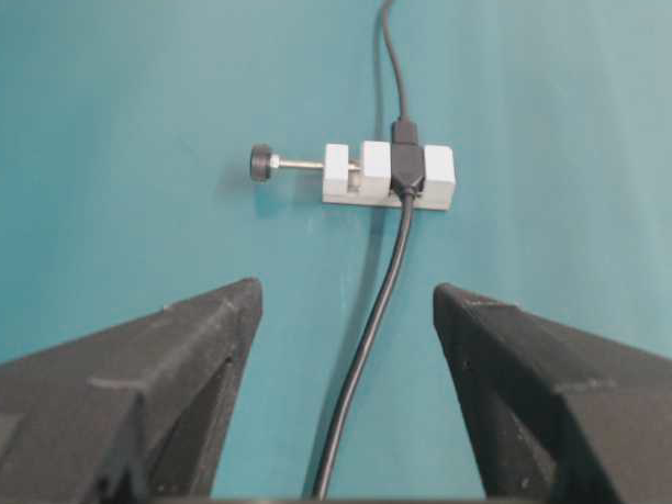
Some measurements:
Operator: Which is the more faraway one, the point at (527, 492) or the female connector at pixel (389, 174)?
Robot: the female connector at pixel (389, 174)
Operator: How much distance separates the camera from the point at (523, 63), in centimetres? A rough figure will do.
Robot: 44 cm
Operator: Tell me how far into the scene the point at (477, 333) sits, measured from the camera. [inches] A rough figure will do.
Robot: 5 in
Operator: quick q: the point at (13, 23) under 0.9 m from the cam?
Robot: yes
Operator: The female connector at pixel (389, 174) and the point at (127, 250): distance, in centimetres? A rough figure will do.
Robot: 13 cm
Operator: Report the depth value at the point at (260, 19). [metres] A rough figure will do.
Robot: 0.46 m
